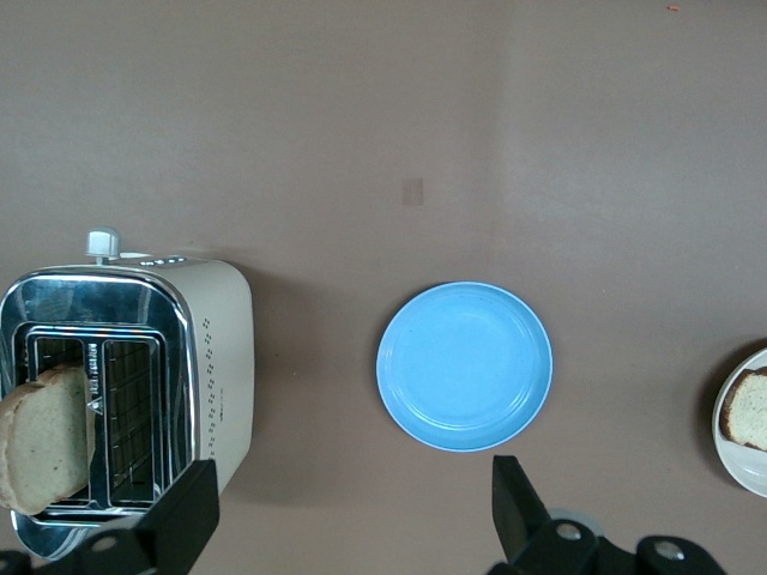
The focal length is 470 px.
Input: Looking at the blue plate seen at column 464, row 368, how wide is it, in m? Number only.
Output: 0.198
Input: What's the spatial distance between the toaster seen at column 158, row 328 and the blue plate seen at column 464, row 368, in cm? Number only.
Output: 32.9
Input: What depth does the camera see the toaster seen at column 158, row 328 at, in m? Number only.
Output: 0.354
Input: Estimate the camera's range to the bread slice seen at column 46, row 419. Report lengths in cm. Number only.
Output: 34.8
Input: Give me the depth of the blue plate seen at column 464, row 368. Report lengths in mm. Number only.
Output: 541
